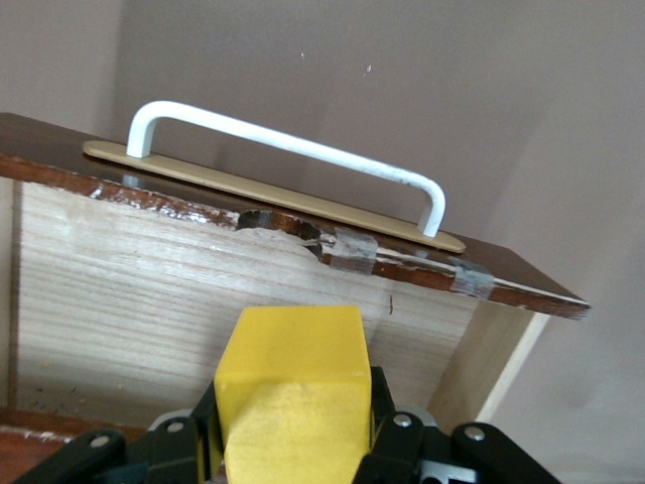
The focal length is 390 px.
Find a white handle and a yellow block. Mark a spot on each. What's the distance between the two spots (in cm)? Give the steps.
White handle: at (144, 121), depth ≈ 18.3 cm
Yellow block: at (294, 382), depth ≈ 12.4 cm
Gap across the image ≈ 12.7 cm
Depth gap = 18.3 - 12.4 = 5.9 cm
Straight-line distance = √(gap across the image² + depth gap²) = √(12.7² + 5.9²) = 14.0 cm
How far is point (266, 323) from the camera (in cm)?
15.5
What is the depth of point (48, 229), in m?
0.226
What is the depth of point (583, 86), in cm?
33.3
